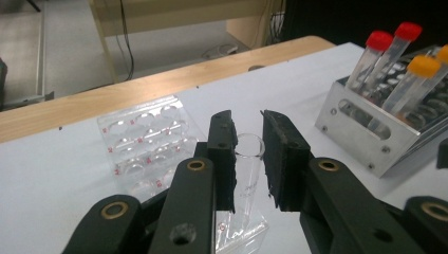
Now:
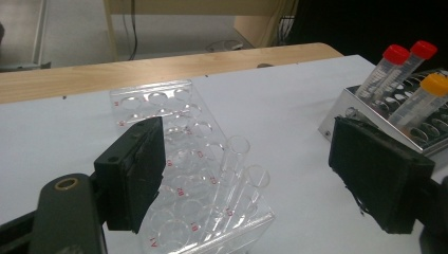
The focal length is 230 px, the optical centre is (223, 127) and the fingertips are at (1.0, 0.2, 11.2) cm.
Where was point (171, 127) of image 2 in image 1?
[160, 146]
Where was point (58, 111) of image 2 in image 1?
[54, 143]
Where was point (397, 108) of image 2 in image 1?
[390, 94]
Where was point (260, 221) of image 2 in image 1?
[253, 232]
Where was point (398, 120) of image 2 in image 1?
[392, 106]
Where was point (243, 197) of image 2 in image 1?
[235, 208]
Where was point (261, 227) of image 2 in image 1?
[256, 237]
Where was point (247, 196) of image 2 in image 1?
[239, 207]
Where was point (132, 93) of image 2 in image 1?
[119, 118]
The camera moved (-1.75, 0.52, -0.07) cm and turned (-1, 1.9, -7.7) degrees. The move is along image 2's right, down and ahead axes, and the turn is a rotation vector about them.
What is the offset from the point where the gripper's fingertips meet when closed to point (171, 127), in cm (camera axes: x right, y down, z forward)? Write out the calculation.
In image 1: (160, 146)
Lens distortion: small
Without the rotation = (160, 146) rotated by (1, -1.9, 7.7) degrees = (150, 133)
Disparity in x = 150 − 171 = -21 px
Pixels from centre = 150 − 223 = -73 px
Depth = (focal length × move right − pixels from centre × move ahead) ÷ disparity = (230 × (-1.75) − (-73) × (-0.07)) ÷ (-21) = (-402.5 − 5.11) ÷ (-21) = -407.61 ÷ (-21) = 19.4 cm
Right of the camera = (x − centre x) × depth ÷ focal length = (171 − 223) × 19.4 ÷ 230 = -4.4 cm
Down from the camera = (y − centre y) × depth ÷ focal length = (127 − 127) × 19.4 ÷ 230 = 0.0 cm
Offset = (right, down, depth) − fingertips = (-4.4, 0.0, 19.4) − (1.0, 0.2, 11.2) = (-5.4, -0.2, 8.2) cm
Between the fingers? no
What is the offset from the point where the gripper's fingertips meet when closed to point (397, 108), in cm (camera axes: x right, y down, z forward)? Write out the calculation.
In image 1: (390, 94)
Lens distortion: small
Without the rotation = (390, 94) rotated by (1, -1.9, 7.7) degrees = (382, 112)
Disparity in x = 382 − 397 = -15 px
Pixels from centre = 382 − 223 = 159 px
Depth = (focal length × move right − pixels from centre × move ahead) ÷ disparity = (230 × (-1.75) − 159 × (-0.07)) ÷ (-15) = (-402.5 − (-11.13)) ÷ (-15) = -391.37 ÷ (-15) = 26.1 cm
Right of the camera ≈ 20.0 cm
Down from the camera ≈ -2.1 cm
Offset = (right, down, depth) − fingertips = (20.0, -2.1, 26.1) − (1.0, 0.2, 11.2) = (19.0, -2.3, 14.9) cm
Between the fingers? no
